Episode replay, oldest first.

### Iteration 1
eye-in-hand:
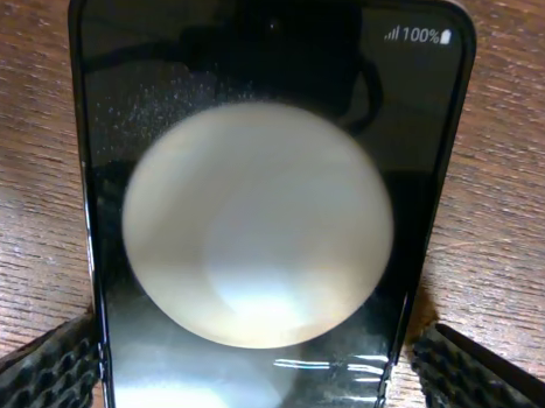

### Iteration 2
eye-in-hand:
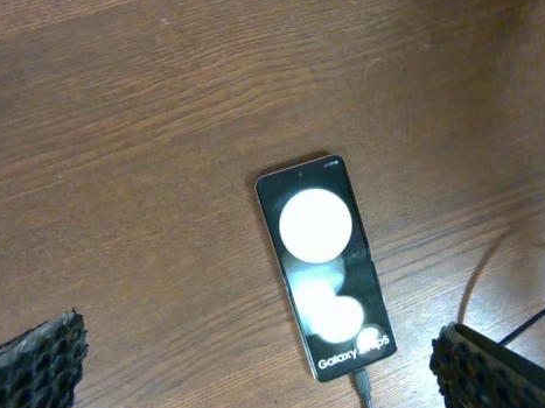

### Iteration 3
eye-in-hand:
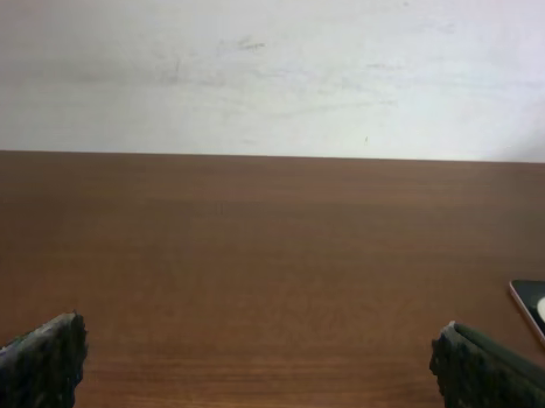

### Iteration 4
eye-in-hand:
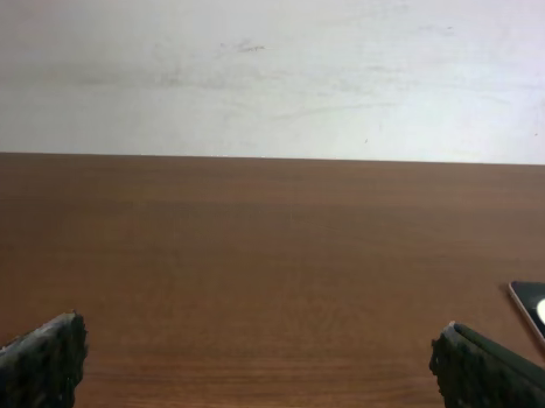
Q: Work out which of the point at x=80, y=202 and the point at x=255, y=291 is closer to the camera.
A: point at x=255, y=291
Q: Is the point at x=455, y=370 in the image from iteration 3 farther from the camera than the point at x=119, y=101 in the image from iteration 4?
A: No.
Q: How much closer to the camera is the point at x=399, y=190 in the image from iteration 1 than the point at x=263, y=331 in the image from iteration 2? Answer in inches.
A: 8.1
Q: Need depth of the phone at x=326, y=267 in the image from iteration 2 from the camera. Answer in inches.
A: 11.4
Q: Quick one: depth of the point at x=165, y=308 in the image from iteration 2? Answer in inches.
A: 10.8
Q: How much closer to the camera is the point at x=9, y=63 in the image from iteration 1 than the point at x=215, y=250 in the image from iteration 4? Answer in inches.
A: 12.9
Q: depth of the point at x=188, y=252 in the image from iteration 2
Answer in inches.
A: 11.0
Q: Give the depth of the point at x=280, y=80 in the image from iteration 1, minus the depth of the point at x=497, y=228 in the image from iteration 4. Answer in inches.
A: -14.8
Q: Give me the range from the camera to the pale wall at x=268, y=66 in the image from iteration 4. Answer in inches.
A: 21.8
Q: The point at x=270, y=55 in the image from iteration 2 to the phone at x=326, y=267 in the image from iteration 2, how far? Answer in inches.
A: 6.6
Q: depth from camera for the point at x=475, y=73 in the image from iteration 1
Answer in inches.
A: 3.0
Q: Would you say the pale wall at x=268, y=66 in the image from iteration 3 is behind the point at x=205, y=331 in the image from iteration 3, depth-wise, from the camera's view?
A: Yes.
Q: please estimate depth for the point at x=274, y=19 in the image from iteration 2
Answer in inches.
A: 11.4
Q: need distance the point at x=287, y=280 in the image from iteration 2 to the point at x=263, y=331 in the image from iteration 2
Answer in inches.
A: 1.7
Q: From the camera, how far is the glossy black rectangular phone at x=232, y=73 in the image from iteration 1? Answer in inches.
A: 2.9
